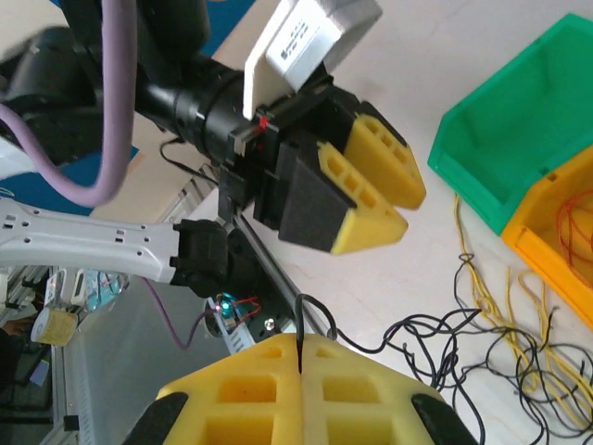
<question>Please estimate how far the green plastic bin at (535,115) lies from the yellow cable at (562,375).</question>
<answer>My estimate is 0.27 m.</answer>
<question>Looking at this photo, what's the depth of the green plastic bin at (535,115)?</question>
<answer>Looks like 0.40 m.</answer>
